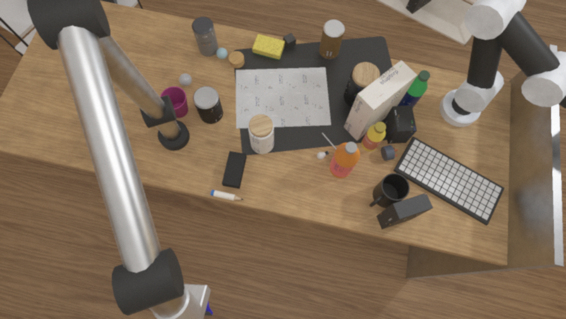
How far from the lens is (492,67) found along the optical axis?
96.0 centimetres

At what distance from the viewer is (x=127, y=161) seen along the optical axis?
49.3 centimetres

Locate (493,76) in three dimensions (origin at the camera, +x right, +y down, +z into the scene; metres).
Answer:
(0.560, -0.220, 0.991)

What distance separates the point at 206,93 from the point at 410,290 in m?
1.398

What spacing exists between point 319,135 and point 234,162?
0.279 meters

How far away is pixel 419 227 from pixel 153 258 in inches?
31.70

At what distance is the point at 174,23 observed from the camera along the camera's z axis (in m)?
1.283

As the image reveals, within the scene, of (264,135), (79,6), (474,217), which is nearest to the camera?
(79,6)

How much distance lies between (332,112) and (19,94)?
3.272 feet

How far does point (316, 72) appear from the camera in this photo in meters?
1.228

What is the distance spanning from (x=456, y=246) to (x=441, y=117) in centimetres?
40.2

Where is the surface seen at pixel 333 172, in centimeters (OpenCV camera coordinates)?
(14.8, 3.8, 109.3)

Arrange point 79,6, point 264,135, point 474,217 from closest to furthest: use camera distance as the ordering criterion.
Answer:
point 79,6
point 264,135
point 474,217

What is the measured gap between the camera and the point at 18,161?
1997mm

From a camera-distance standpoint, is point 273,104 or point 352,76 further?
point 273,104

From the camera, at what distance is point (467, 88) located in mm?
1029

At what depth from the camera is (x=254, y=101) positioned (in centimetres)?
118.8

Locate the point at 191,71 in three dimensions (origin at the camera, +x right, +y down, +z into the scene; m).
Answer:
(-0.300, -0.287, 1.220)

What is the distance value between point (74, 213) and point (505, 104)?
6.500 ft

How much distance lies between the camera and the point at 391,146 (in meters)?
1.103

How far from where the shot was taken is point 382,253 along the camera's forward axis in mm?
1874
